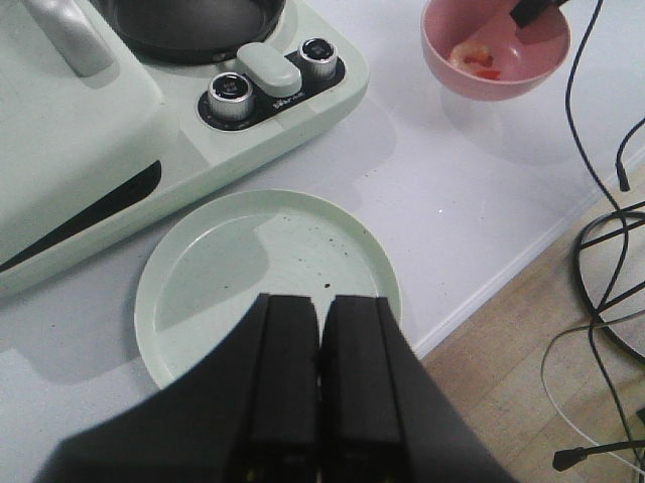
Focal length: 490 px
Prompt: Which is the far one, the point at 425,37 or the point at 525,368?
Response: The point at 525,368 lies farther out.

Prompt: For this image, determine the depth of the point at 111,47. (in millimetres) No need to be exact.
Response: About 305 mm from the camera.

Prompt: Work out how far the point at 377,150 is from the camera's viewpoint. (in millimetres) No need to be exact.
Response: 464 mm.

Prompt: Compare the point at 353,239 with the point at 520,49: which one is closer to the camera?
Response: I'd say the point at 353,239.

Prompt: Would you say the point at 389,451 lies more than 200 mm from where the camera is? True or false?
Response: False

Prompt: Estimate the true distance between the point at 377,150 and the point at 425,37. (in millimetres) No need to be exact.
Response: ~115 mm

